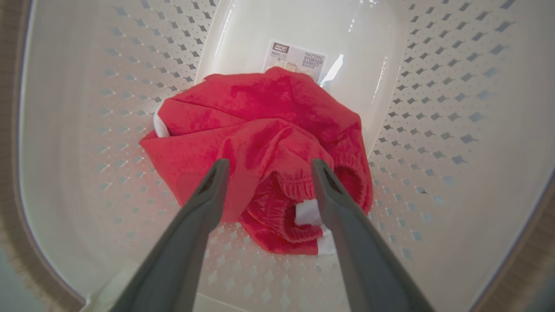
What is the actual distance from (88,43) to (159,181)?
0.379 feet

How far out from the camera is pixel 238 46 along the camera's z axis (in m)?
0.21

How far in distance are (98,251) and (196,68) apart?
177mm

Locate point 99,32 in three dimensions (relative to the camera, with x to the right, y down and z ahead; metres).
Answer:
(-0.116, -0.077, 0.133)

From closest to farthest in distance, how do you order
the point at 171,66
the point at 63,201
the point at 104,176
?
the point at 63,201 < the point at 104,176 < the point at 171,66

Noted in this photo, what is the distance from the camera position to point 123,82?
0.531 feet

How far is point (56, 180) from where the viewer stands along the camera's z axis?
125 millimetres

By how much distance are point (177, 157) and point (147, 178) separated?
43mm

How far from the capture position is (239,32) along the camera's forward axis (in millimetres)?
212

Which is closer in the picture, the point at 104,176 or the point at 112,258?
the point at 112,258

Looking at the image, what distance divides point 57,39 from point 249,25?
15.1cm

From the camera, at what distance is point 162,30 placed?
0.582 feet

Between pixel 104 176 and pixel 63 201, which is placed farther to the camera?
pixel 104 176

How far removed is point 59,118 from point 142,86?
0.218ft

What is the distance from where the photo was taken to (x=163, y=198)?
0.18 meters

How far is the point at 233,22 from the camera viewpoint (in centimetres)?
21.1

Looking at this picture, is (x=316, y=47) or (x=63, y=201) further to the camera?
(x=316, y=47)

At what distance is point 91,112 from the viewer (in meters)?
0.14

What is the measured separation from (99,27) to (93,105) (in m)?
0.05

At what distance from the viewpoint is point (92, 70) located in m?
0.14

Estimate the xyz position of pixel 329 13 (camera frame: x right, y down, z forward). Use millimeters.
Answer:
(50, -133, 204)

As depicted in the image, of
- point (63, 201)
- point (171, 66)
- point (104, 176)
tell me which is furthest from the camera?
point (171, 66)

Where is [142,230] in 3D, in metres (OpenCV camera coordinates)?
(-0.098, 0.059, 0.151)
